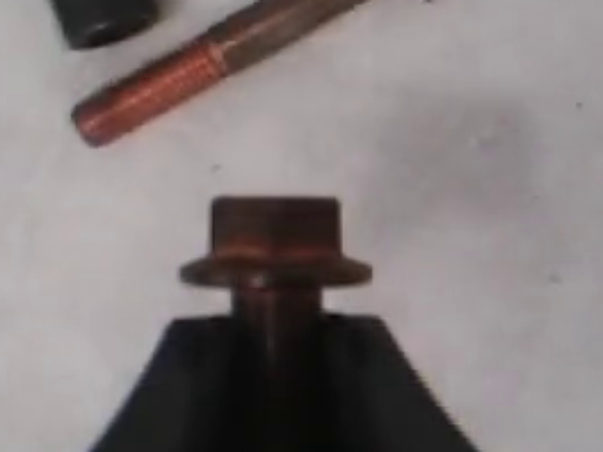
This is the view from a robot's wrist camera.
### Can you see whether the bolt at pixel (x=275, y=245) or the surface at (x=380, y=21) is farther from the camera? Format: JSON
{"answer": "surface at (x=380, y=21)"}

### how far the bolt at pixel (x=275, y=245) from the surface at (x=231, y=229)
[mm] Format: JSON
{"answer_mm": 5}

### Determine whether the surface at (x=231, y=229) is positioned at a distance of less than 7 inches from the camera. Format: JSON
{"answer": true}

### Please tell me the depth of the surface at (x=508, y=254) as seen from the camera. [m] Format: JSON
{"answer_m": 0.214}

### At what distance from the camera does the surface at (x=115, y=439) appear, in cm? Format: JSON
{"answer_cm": 9.2}

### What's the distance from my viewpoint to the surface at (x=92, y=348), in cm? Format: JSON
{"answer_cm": 21.8}

